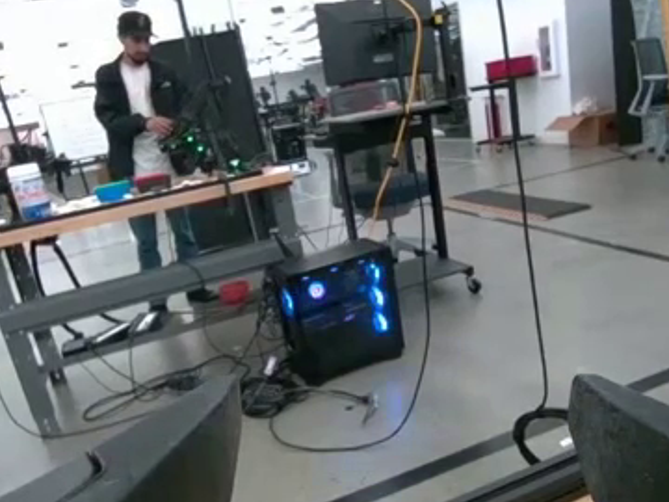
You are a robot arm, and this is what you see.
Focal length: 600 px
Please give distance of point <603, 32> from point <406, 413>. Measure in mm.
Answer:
4178
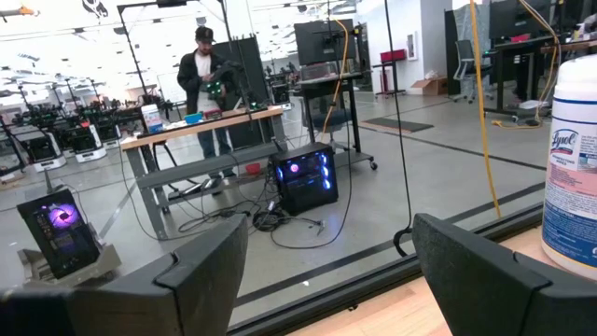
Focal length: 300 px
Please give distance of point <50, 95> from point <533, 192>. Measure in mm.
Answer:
5120
